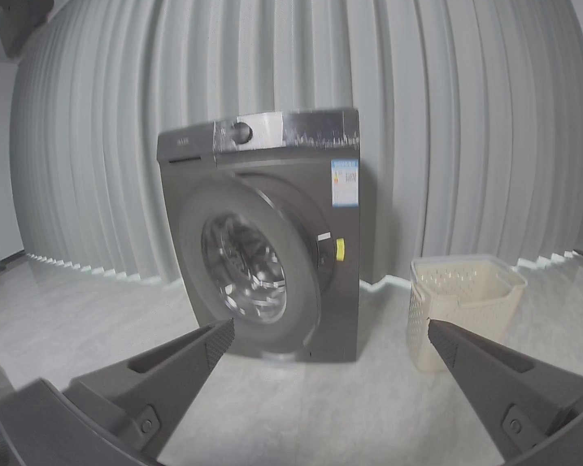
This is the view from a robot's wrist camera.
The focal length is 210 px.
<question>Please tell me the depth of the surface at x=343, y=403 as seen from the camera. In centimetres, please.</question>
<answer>about 56.6 cm</answer>
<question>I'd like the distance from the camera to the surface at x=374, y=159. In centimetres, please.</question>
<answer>about 94.4 cm</answer>
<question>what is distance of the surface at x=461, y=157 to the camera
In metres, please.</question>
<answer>about 0.860 m</answer>
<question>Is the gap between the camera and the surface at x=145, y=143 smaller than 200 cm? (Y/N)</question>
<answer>Y</answer>
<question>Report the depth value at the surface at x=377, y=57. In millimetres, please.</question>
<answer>about 749 mm</answer>
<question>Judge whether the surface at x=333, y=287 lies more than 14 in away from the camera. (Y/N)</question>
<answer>Y</answer>
